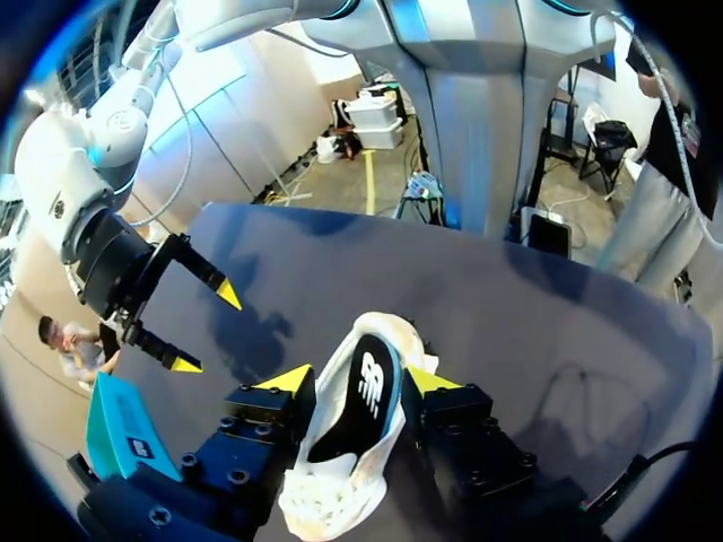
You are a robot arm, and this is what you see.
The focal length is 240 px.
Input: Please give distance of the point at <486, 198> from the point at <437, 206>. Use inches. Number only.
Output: 17.6
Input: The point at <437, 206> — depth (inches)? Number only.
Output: 39.4
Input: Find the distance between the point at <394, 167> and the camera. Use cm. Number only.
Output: 183.6
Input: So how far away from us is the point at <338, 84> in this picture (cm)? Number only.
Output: 214.7
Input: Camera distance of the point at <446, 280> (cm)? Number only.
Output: 31.8
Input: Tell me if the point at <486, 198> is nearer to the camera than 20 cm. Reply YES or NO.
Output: NO.
